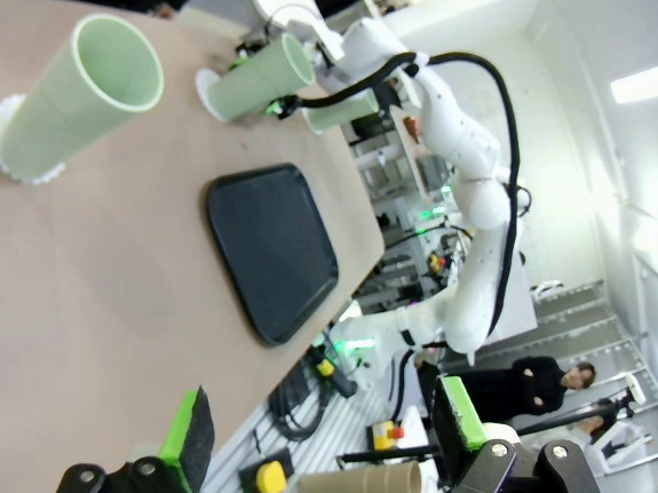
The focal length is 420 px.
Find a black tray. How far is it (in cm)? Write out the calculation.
Position in the image: (268, 231)
Edge pixels: (246, 172), (305, 320)
Size in pixels = sqrt((305 - 246)^2 + (320 - 172)^2) = 159 px
Real size: about 26.4 cm
Depth = focal length * real size / size in pixels = 420 * 26.4 / 159 = 69.7 cm
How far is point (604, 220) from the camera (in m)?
3.735
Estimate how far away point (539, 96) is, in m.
4.054
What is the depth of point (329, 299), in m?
0.804
